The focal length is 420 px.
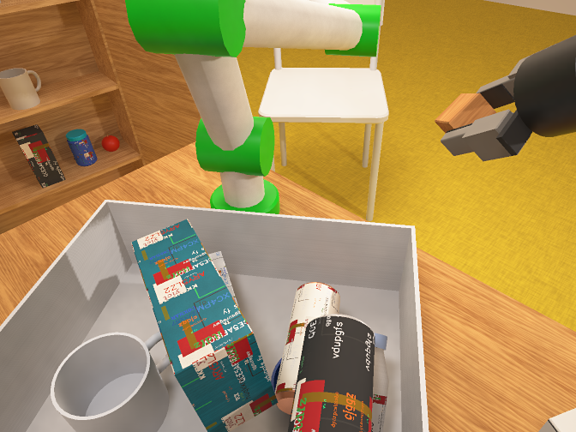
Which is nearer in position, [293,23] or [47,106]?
[293,23]

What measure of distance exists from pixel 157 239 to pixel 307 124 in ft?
6.36

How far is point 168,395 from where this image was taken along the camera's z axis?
1.551 feet

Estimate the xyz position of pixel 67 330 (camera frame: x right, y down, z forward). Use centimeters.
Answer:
(-25.9, 13.4, 50.5)

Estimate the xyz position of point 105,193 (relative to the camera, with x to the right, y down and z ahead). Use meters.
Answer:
(-0.330, -0.041, 0.778)

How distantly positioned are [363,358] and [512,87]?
0.909 ft

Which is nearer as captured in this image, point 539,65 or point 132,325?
point 539,65

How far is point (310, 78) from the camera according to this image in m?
1.60

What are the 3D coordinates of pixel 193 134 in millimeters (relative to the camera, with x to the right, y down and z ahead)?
(-291, -253, 1307)

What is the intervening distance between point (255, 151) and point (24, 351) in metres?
0.35

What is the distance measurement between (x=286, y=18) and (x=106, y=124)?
1256 millimetres

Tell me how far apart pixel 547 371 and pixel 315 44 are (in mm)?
535

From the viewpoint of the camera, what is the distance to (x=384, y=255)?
0.53m

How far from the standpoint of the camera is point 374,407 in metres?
0.38

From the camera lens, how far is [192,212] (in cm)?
54.3

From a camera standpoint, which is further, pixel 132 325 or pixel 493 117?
pixel 132 325

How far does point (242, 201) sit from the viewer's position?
66.4cm

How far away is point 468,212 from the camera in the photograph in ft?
5.47

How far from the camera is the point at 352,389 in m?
0.33

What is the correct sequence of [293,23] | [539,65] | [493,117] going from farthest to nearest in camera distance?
1. [293,23]
2. [493,117]
3. [539,65]

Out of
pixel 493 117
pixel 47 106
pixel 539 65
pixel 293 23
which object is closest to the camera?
pixel 539 65

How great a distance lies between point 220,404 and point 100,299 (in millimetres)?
308

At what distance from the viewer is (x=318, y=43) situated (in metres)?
0.63
